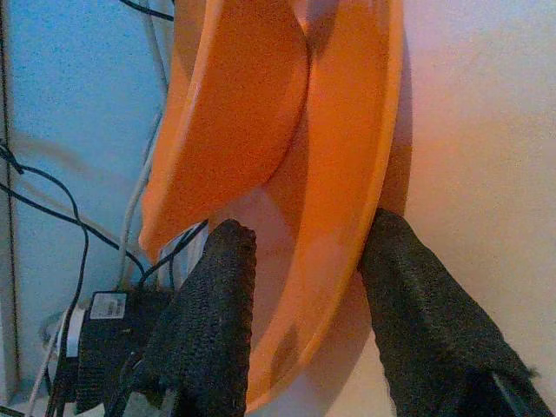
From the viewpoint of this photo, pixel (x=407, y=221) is 3.5 inches away.
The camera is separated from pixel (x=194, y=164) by 4.6 inches.
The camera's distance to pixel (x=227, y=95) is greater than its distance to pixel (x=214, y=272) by 1.4 inches.
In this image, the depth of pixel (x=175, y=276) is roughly 15.9 inches.
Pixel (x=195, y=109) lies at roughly 4.1 inches from the camera.
